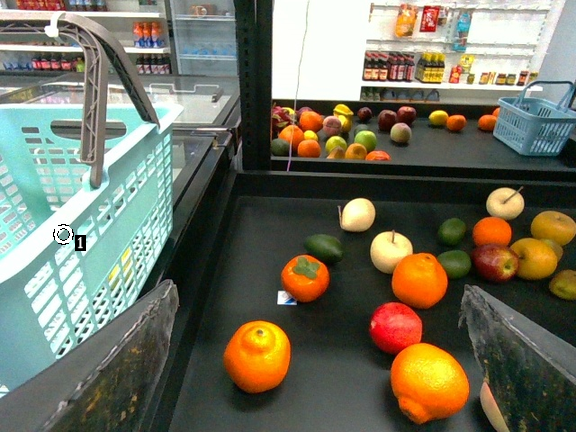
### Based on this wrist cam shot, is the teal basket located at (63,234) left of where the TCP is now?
Yes.

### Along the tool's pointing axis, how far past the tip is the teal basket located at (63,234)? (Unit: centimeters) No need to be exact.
12 centimetres.

